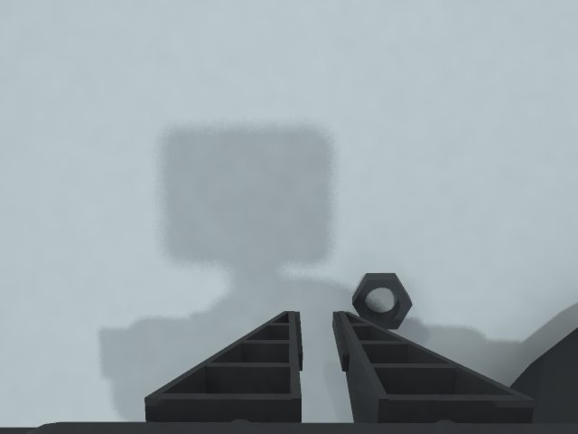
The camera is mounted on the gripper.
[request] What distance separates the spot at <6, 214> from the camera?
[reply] 17.9 cm
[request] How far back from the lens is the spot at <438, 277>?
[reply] 16.4 cm
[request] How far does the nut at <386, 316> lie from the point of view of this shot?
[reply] 16.3 cm
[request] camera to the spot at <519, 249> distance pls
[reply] 16.0 cm
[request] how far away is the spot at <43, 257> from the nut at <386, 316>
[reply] 12.0 cm
